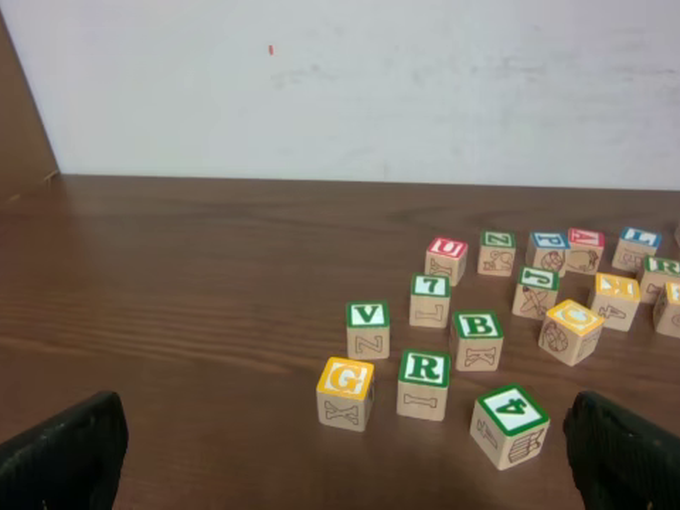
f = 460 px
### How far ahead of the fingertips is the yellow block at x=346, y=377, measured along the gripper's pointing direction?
0.151 meters.

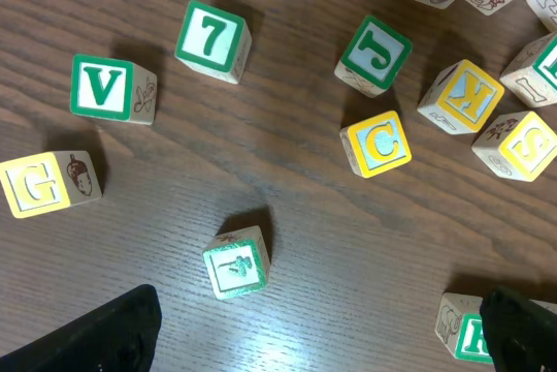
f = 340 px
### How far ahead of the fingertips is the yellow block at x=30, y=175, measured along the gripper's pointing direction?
0.087 meters.

